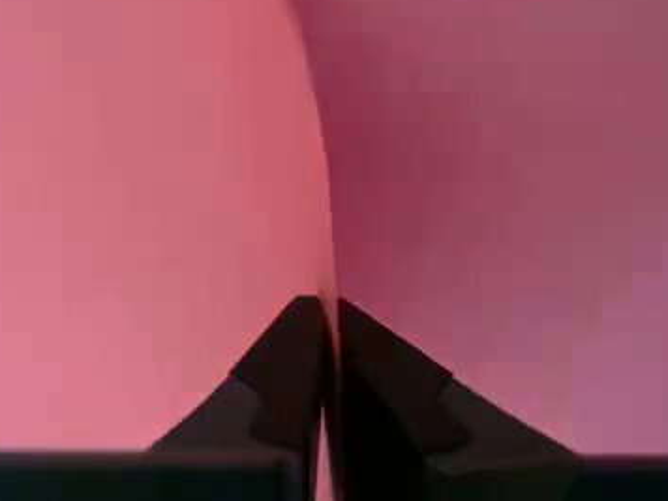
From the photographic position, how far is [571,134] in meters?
0.128

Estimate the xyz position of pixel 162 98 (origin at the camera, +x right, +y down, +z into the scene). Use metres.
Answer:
(-0.042, -0.037, 0.145)

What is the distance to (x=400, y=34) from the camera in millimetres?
128

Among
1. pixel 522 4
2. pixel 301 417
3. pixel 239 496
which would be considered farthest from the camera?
pixel 522 4

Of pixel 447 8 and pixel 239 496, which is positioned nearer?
pixel 239 496

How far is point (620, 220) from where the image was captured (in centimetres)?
13.2

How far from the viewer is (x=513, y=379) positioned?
6.00 inches

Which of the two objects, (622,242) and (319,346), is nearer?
(319,346)

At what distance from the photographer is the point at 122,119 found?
149 mm

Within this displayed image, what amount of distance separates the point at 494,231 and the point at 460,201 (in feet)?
0.033

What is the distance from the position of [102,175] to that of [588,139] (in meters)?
0.116

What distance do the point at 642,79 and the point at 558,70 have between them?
0.049 feet

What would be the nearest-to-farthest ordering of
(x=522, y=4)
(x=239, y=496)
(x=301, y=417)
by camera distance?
1. (x=239, y=496)
2. (x=301, y=417)
3. (x=522, y=4)

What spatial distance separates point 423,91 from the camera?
0.431 feet

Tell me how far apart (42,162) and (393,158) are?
0.095 m

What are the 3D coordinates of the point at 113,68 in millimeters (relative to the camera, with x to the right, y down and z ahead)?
(-55, -45, 144)

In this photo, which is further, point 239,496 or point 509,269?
point 509,269

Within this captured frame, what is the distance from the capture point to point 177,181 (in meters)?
0.152

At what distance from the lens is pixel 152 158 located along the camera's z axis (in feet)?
0.495

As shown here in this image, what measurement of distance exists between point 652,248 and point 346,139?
6.8 cm

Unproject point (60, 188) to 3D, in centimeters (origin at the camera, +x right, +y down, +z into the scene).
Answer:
(-7.5, -1.7, 16.0)

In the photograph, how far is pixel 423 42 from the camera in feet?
0.419

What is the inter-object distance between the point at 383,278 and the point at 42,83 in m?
0.101
